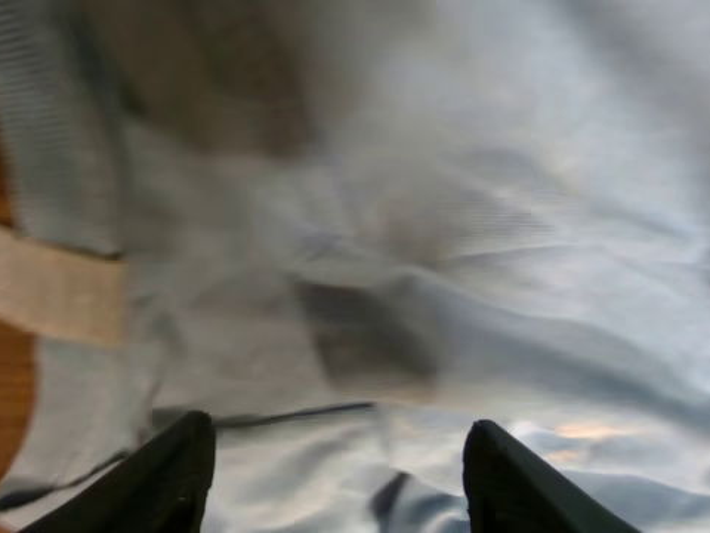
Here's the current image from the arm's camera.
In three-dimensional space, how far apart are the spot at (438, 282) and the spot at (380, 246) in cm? 1.9 centimeters.
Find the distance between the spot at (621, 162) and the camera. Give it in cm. 11.1 centimeters.
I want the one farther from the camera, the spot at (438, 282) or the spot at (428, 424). The spot at (428, 424).
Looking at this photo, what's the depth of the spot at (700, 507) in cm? 16.9 centimeters.
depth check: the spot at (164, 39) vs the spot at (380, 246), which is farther The spot at (380, 246).
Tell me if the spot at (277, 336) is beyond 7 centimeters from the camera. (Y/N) Y.
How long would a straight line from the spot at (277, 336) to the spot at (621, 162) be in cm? 9.5 centimeters.
